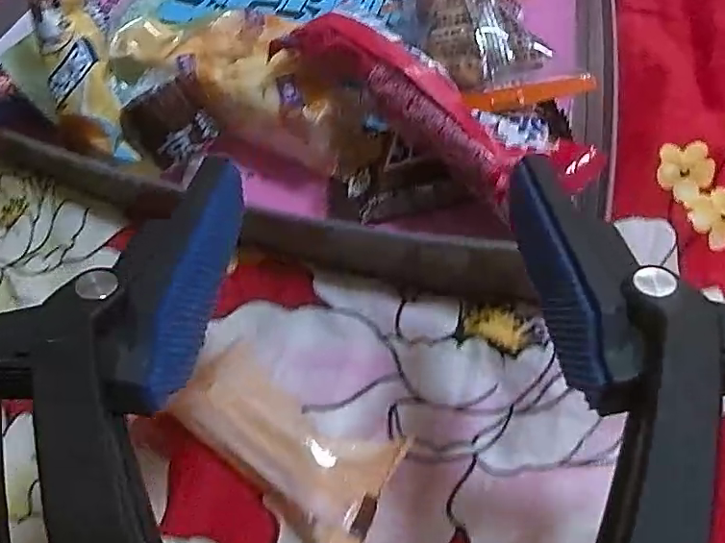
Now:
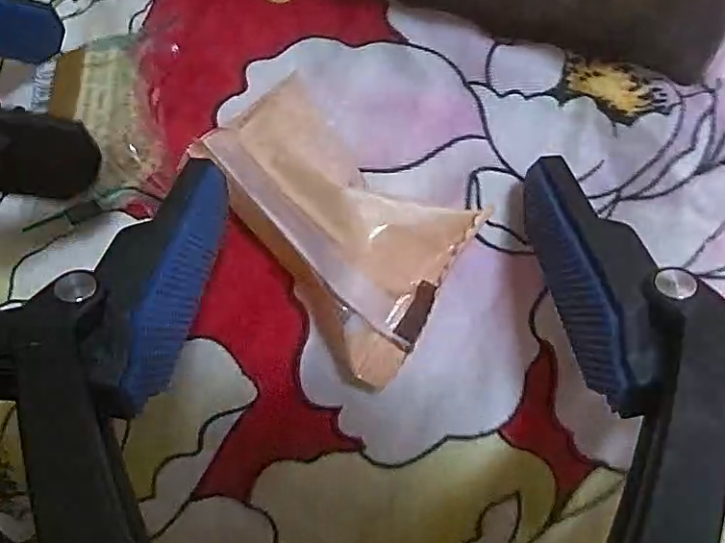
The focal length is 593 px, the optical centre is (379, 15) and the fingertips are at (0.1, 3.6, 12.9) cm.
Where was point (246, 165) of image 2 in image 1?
[216, 416]
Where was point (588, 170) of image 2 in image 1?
[485, 393]
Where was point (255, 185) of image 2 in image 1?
[225, 431]
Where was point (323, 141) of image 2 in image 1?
[274, 394]
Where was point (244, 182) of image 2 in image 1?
[216, 428]
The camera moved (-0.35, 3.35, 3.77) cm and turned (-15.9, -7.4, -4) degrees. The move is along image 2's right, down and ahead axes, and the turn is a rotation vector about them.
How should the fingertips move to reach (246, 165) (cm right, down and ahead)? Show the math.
Same point in image 1: (216, 416)
Lens distortion: too large to triangulate
Estimated depth: about 11.7 cm
Right of the camera: about -2.7 cm
Down from the camera: about 3.1 cm
From the fingertips = (right, down, depth) - fingertips = (-2.7, 3.1, 11.7) - (0.1, 3.6, 12.9) = (-2.8, -0.5, -1.2) cm
Between the fingers? maybe
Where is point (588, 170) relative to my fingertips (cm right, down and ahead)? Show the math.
Same point in image 1: (485, 393)
Lens distortion: large, but it has little effect on this depth
With the camera's turn undone = (485, 393) rotated by (15.9, 7.4, 4) degrees = (529, 207)
Shift in x = 529 - 588 = -59 px
Pixels from centre = 529 - 379 = 150 px
Depth = (focal length * move right - pixels from centre * move ahead) / shift = (593 * (-0.35) - 150 * 3.77) / (-59) = (-207.55 - 565.5) / (-59) = -773.05 / (-59) = 13.1 cm
Right of the camera: about 5.0 cm
Down from the camera: about 3.7 cm
From the fingertips = (right, down, depth) - fingertips = (5.0, 3.7, 13.1) - (0.1, 3.6, 12.9) = (4.9, 0.1, 0.2) cm
Between the fingers? maybe
